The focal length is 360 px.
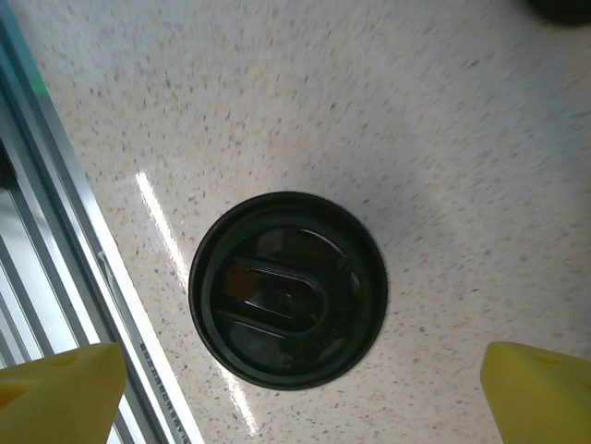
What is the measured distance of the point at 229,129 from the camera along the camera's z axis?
26.6cm

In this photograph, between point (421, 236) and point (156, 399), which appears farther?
point (156, 399)

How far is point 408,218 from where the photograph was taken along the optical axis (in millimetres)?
264

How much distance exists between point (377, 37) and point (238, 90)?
0.107 meters

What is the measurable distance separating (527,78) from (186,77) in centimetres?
24.6

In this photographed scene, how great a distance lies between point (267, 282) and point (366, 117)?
0.164m

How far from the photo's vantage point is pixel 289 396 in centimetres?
27.5

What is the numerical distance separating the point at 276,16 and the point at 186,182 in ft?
0.452

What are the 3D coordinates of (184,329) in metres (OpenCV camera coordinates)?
(-0.086, 0.079, 0.275)

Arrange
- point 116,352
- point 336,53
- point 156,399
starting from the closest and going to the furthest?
point 116,352 → point 336,53 → point 156,399

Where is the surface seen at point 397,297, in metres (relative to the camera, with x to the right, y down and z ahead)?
(0.075, 0.053, 0.268)

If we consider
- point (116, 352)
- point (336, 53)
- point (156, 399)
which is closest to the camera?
point (116, 352)

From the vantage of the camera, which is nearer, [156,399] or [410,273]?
[410,273]

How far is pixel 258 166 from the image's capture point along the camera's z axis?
0.874ft

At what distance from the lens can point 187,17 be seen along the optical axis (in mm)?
262

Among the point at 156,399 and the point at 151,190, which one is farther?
the point at 156,399

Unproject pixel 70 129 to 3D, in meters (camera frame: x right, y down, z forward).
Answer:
(-0.171, -0.073, 0.270)

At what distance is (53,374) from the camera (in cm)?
7.3

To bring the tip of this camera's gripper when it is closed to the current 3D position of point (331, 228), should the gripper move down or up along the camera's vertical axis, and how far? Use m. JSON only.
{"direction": "up", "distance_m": 0.033}

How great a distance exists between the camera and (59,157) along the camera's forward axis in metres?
0.272

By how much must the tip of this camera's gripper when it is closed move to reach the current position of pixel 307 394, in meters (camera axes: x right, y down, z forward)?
(0.006, 0.094, 0.181)

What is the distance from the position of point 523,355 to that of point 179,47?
280 millimetres

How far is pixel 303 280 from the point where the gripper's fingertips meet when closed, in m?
0.057

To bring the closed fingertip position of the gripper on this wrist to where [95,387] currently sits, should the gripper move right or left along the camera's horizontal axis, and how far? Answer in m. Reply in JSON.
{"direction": "left", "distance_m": 0.047}

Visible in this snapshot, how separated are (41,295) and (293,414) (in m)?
0.214

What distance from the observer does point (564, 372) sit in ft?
0.234

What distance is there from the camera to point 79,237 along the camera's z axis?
277 millimetres
